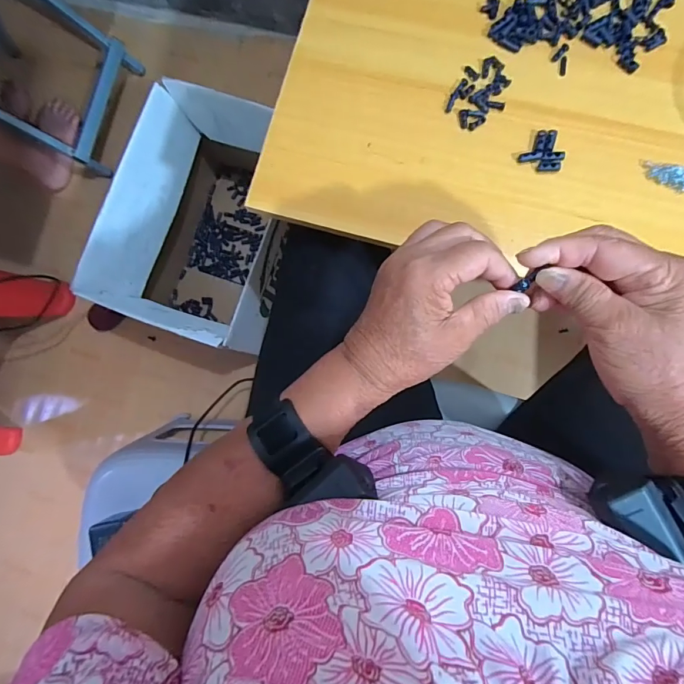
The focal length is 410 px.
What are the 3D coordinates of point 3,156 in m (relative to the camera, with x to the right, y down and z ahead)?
(-0.760, -0.418, 0.915)

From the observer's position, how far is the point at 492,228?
377mm

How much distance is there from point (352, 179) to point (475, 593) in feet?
1.14

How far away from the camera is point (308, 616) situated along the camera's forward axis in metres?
0.17

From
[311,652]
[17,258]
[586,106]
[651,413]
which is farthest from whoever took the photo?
[17,258]

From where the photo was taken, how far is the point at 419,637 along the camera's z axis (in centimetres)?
16.3

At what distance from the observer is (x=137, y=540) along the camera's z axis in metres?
0.25

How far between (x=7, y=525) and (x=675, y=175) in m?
1.39

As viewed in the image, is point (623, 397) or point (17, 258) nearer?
point (623, 397)

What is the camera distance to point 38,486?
3.130 feet

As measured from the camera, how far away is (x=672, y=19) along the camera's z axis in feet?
1.23

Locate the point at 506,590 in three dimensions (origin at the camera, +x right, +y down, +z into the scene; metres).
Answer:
(0.073, 0.111, 0.181)

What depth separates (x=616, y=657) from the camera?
0.16 metres

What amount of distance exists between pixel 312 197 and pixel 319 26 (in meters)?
0.17

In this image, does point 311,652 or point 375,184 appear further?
point 375,184

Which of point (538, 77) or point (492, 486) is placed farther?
point (538, 77)

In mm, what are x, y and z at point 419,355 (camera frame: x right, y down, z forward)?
(49, 8, 259)

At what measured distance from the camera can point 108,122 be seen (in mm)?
1021

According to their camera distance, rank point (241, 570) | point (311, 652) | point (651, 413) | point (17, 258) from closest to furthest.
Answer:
point (311, 652) → point (241, 570) → point (651, 413) → point (17, 258)

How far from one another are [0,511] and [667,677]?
1273 millimetres

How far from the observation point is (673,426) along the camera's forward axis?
0.760 feet

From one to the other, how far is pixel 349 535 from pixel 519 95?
0.41m

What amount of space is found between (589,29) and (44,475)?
123.7 centimetres
